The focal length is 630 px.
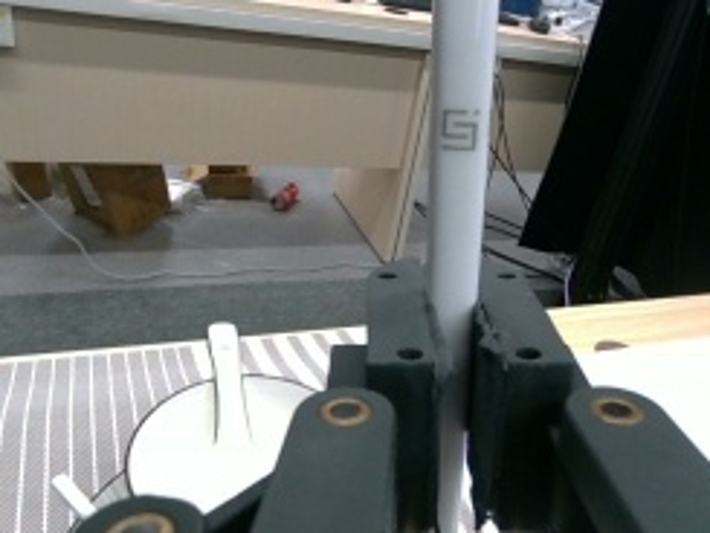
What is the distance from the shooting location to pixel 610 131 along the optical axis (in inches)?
63.82

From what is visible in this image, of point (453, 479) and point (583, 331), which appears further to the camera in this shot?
point (583, 331)

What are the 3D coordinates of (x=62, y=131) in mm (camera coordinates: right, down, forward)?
(-688, -318, 1518)

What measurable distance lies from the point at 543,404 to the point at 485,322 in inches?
0.58

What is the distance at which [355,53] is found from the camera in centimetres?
163.5

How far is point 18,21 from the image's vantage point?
1.36 metres

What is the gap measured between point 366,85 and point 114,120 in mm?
644

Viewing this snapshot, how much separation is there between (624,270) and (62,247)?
162.5 centimetres

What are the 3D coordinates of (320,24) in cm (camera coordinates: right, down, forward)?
(-8.3, -59.2, 154.3)

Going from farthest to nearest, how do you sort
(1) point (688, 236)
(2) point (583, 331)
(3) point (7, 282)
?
(3) point (7, 282), (1) point (688, 236), (2) point (583, 331)

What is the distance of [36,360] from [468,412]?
46.4 centimetres

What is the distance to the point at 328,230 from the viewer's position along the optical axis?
2.20 meters

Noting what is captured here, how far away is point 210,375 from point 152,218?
165.0 cm

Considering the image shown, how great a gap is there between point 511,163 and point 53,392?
67.67 inches

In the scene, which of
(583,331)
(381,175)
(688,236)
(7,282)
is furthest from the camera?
(381,175)

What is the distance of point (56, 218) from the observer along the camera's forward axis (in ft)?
6.50

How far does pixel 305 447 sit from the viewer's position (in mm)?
66

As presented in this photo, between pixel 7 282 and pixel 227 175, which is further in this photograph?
pixel 227 175

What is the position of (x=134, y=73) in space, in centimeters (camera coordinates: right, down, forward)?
(-51.0, -45.0, 149.2)

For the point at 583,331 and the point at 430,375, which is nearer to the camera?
the point at 430,375

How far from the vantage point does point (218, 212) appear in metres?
2.19

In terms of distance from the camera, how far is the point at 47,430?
1.322ft

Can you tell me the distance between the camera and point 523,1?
2.09 meters
